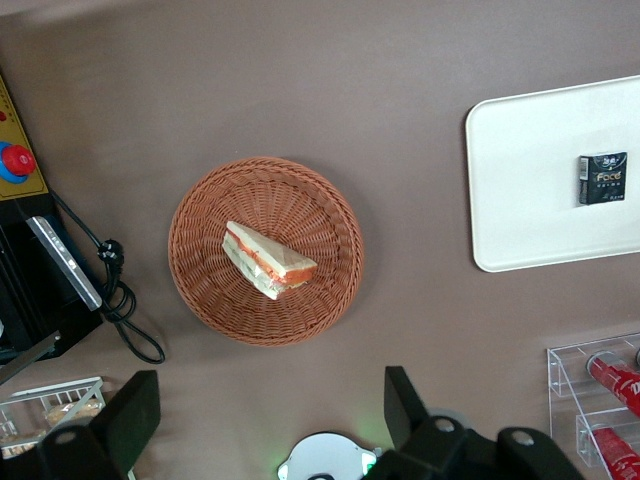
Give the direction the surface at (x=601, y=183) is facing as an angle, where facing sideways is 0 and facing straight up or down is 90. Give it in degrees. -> 87
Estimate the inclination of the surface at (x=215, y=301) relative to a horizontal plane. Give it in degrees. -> 55
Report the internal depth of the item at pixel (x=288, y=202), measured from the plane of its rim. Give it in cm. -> 4.3
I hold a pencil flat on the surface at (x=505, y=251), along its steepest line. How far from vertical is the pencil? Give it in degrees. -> 89
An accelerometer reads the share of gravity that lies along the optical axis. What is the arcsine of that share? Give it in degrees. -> 76
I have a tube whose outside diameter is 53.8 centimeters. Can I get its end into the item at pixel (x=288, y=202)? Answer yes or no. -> no
